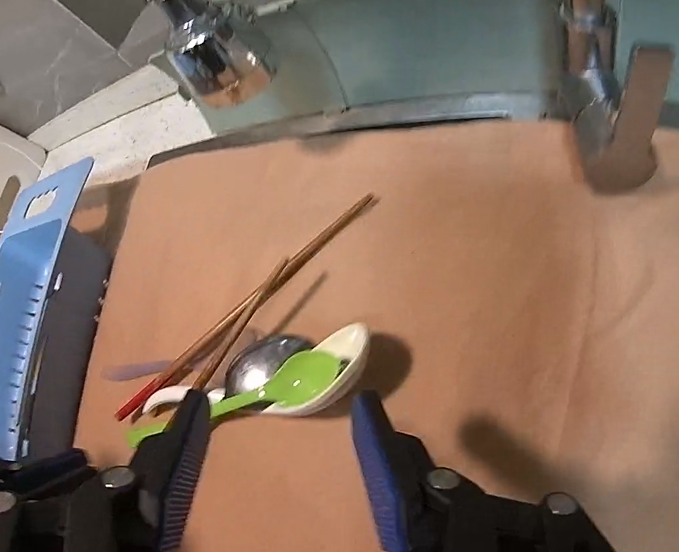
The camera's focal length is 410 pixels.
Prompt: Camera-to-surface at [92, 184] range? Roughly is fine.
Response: About 433 mm.

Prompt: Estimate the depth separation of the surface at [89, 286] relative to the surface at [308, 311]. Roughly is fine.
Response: The gap is 91 mm.

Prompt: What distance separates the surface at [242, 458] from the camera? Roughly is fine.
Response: Close to 205 mm.

